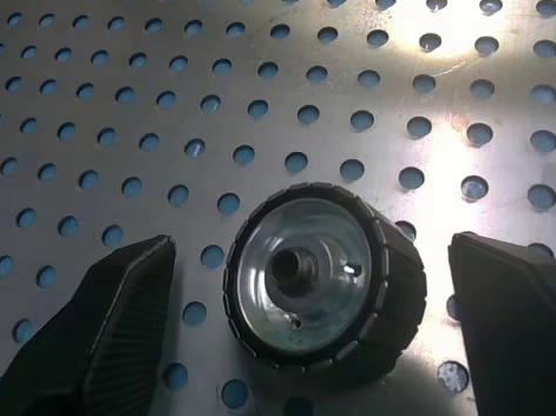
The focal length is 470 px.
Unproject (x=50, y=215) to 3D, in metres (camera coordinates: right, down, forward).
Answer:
(-0.070, 0.002, 0.139)

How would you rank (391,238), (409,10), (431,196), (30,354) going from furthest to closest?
(409,10) > (431,196) > (391,238) > (30,354)

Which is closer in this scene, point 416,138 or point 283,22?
point 416,138

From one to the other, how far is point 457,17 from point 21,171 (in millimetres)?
146

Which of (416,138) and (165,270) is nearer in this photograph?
(165,270)

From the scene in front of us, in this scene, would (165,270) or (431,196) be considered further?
(431,196)

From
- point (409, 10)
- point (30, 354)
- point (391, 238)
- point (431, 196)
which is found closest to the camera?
point (30, 354)

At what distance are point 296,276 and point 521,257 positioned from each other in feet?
0.126

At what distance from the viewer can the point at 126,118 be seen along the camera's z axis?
0.150 m

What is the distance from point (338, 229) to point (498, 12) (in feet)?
0.322

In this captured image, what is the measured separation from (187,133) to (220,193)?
25 millimetres

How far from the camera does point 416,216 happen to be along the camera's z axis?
4.67 inches

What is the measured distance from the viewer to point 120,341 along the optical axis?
0.069 m

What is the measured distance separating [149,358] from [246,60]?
103 millimetres

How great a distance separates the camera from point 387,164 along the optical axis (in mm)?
127

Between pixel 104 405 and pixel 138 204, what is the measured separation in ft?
0.260

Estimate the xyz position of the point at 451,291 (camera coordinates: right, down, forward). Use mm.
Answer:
(40, 20, 109)

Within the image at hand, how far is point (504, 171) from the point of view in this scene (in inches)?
4.71

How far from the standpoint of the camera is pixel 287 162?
5.21 inches

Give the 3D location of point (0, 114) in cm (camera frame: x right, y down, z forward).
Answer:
(-10.0, -3.4, 16.3)

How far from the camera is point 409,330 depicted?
9.3 cm

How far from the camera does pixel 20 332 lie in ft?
0.407

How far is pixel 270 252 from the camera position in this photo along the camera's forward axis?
9.4cm
